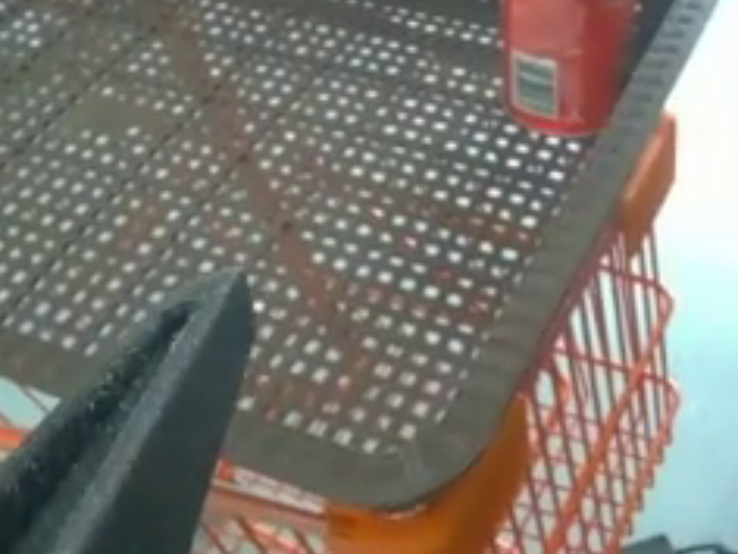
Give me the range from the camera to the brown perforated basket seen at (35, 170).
approximately 52.6 cm
